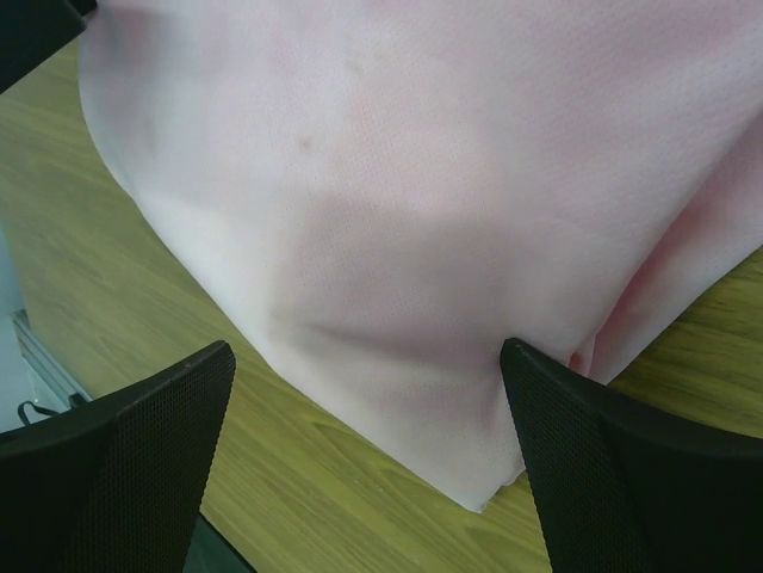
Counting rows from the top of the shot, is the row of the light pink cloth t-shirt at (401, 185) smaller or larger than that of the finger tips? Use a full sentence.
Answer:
The row number is smaller for the light pink cloth t-shirt at (401, 185).
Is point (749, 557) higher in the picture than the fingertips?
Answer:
No.
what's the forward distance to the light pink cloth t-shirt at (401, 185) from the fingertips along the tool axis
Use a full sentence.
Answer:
For the fingertips to be even with the light pink cloth t-shirt, the arm must advance 0.030m.
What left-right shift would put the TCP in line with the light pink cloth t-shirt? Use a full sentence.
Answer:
The lateral shift required before the jaws line up with the light pink cloth t-shirt is 0.011m right.
